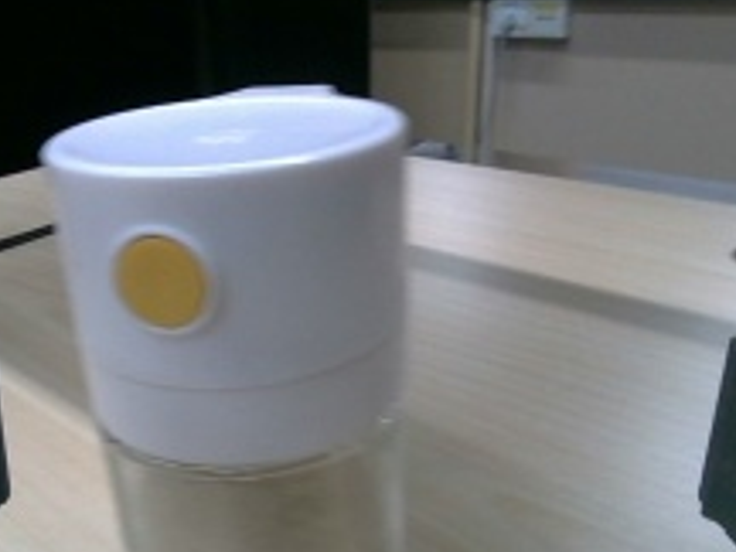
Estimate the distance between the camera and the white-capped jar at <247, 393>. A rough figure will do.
135 mm
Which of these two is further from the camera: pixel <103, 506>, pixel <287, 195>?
pixel <103, 506>
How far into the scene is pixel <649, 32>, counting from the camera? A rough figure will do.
1542 mm
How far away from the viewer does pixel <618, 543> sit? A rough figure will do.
239 mm
